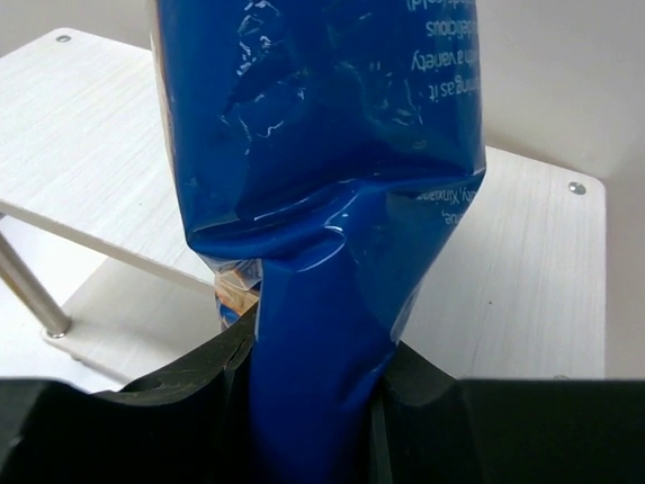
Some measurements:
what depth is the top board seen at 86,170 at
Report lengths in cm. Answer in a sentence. Along the camera's viewing axis, the top board seen at 86,170 is 31.1 cm out.
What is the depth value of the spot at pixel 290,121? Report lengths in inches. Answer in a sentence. The range from the camera to the spot at pixel 290,121 is 2.7 in.
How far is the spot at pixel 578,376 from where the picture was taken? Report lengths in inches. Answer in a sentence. In camera coordinates, the spot at pixel 578,376 has a depth of 8.6 in.
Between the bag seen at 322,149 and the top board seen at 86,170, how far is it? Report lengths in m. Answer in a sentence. The distance from the top board seen at 86,170 to the bag seen at 322,149 is 0.295 m.
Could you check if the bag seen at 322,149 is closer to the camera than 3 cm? nope
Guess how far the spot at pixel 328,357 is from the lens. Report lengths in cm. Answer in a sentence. From the lens, the spot at pixel 328,357 is about 7.5 cm away.
